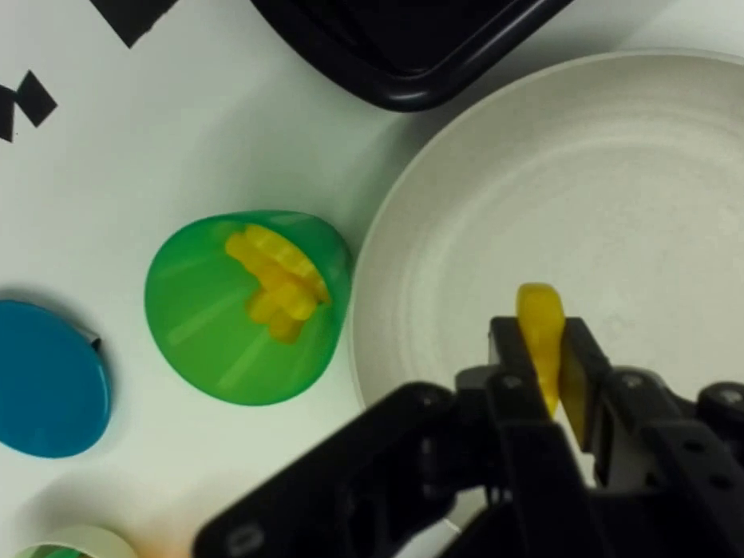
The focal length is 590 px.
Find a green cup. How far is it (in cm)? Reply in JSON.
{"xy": [191, 336], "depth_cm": 25.0}
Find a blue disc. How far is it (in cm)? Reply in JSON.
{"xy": [29, 380], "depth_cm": 33.2}
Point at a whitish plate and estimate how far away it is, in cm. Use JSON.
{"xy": [670, 225], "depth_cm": 26.9}
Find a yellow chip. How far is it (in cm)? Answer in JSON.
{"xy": [540, 304], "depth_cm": 16.8}
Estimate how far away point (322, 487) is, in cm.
9.5
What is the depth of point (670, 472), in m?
0.093
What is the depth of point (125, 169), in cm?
29.6
